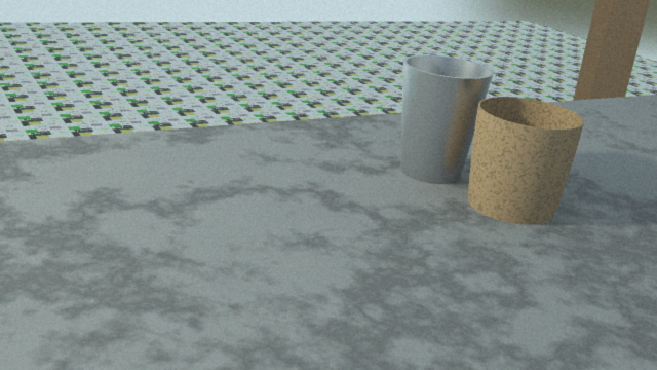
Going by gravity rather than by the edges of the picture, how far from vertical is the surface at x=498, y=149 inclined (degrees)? 3°.
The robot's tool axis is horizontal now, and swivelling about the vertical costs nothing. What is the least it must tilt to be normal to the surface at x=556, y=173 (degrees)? 4°.
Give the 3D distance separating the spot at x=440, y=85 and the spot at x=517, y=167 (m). 0.102 m.
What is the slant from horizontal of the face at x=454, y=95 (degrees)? 83°.
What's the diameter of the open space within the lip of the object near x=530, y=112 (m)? 0.087 m.
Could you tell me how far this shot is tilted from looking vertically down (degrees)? 68°.
